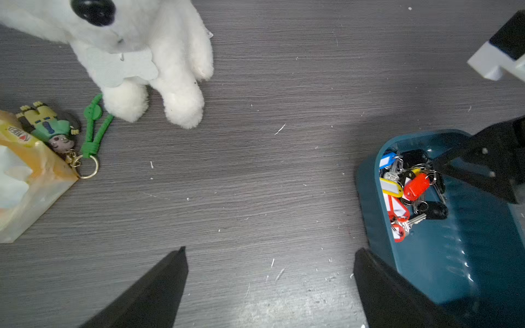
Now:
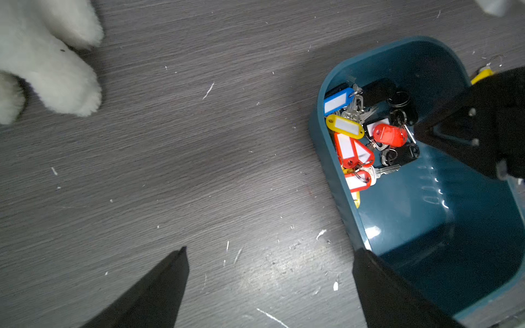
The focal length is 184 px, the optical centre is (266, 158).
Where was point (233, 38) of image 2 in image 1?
[305, 94]
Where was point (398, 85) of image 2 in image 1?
[434, 158]
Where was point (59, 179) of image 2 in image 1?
[153, 172]
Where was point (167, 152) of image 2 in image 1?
[239, 170]
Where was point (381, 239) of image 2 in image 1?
hidden
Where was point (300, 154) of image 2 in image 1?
[345, 197]
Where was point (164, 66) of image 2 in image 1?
[250, 104]
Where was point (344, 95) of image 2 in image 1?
[387, 157]
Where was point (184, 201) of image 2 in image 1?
[244, 213]
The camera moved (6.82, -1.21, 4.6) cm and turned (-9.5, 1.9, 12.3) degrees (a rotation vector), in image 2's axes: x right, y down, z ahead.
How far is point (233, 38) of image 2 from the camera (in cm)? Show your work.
In image 1: (305, 94)
Lens distortion: small, but non-square pixels can throw off triangulation
Estimated depth ≈ 23.2 cm
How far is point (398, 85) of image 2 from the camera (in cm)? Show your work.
In image 1: (434, 158)
Lens distortion: small
Without the rotation = (434, 158) rotated by (9.5, -1.9, -12.3) degrees = (421, 92)
Parallax in x = 421 - 398 = 23 px
Pixels from centre = 421 - 266 = 155 px
Depth = (focal length * move right - pixels from centre * move ahead) / parallax = (184 * 6.82 - 155 * 4.6) / 23 = (1254.88 - 713) / 23 = 541.88 / 23 = 23.6 cm
